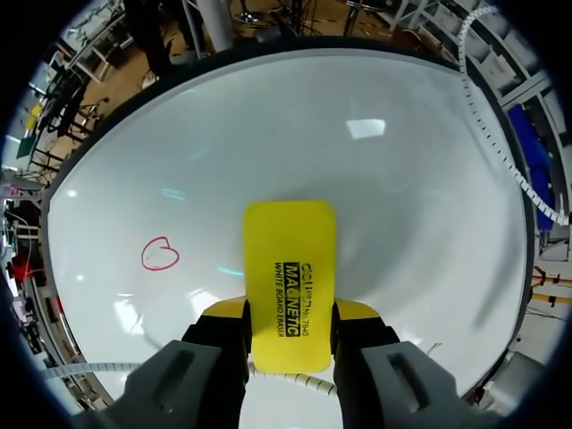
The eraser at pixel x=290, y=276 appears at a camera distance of 8.8cm.
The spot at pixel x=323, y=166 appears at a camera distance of 12.5cm.
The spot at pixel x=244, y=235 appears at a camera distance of 8.9cm.
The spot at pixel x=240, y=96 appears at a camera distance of 12.8cm.
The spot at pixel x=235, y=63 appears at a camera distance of 13.1cm.
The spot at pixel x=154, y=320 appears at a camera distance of 11.6cm.
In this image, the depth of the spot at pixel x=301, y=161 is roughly 12.5cm.
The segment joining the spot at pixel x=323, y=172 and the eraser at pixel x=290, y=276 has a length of 7.3cm.
